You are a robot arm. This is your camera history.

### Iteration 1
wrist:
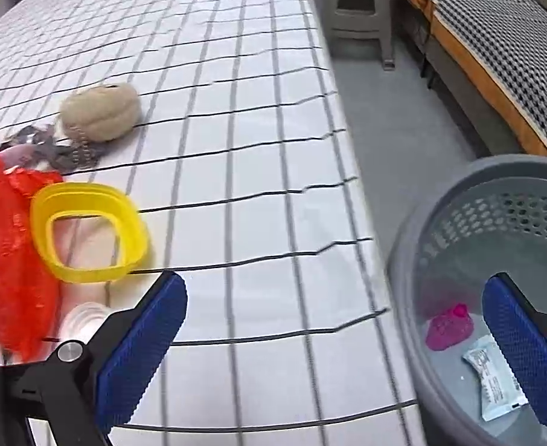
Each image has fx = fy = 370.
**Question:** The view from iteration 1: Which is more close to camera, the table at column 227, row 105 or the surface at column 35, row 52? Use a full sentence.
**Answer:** In the comparison between the table at column 227, row 105 and the surface at column 35, row 52, the closer to the camera is the table at column 227, row 105.


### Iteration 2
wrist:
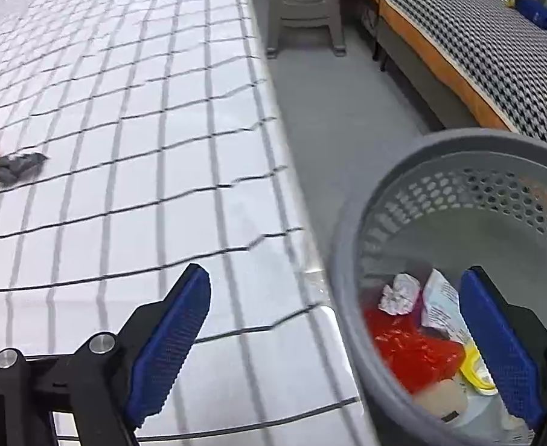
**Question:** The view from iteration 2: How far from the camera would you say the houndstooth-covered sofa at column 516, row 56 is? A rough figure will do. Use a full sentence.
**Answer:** From where the picture was taken, the houndstooth-covered sofa at column 516, row 56 is about 73 cm away.

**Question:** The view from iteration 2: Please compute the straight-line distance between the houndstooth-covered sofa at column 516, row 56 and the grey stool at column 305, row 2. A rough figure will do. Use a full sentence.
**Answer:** A straight line from the houndstooth-covered sofa at column 516, row 56 to the grey stool at column 305, row 2 would be 99 cm long.

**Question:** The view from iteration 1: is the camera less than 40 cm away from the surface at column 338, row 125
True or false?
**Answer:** True

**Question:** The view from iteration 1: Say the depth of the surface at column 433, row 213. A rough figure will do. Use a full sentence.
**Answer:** Looking through the camera, the surface at column 433, row 213 is about 25 cm away.

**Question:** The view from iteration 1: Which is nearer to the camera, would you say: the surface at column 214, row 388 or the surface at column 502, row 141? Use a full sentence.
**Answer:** When the surface at column 214, row 388 and the surface at column 502, row 141 are compared by distance to the camera, the closer is the surface at column 214, row 388.

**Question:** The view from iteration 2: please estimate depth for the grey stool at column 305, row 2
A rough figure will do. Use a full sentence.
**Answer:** The estimated depth of the grey stool at column 305, row 2 from the camera is 140 cm.

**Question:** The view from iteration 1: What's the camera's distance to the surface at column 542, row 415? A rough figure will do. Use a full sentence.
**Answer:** From the lens, the surface at column 542, row 415 is about 6 cm away.

